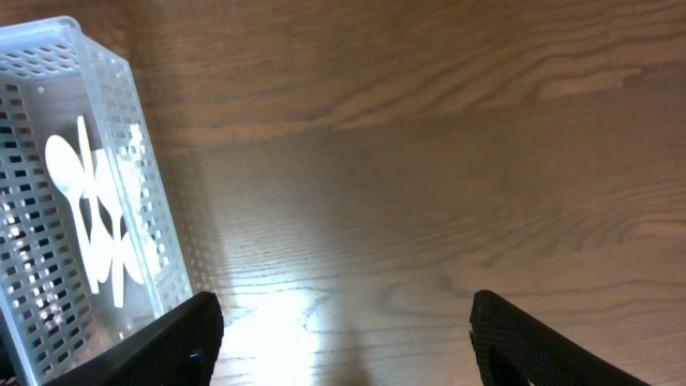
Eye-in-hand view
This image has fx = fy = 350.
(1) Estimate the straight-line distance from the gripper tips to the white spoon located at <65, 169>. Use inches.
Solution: 14.5 in.
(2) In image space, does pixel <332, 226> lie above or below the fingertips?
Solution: Above.
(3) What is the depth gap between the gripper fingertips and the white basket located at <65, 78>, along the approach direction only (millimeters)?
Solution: 282 mm.
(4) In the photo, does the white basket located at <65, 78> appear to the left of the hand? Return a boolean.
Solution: True
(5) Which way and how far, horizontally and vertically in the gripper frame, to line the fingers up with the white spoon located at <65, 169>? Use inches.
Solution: 10.7 in left, 2.0 in down.
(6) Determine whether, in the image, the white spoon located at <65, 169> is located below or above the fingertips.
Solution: Above.
